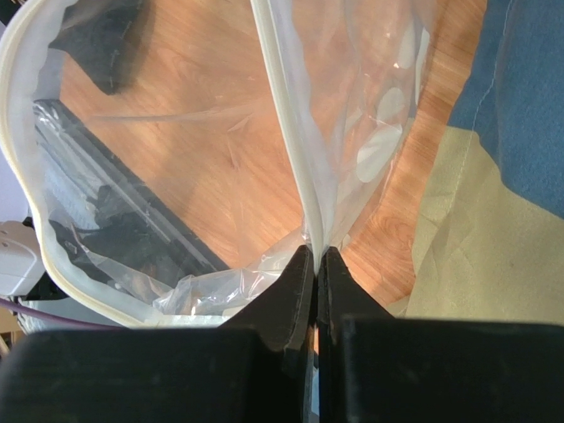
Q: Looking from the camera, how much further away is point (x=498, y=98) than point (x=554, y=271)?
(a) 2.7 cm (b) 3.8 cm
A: a
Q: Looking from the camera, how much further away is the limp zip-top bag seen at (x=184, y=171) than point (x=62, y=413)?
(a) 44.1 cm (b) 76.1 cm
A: a
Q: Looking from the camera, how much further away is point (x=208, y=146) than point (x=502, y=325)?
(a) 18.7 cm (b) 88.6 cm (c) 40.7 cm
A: c
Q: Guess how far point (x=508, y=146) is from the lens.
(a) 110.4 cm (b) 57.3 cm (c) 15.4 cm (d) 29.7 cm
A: c
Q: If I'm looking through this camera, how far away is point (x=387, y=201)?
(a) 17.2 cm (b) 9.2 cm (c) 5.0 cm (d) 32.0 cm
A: d
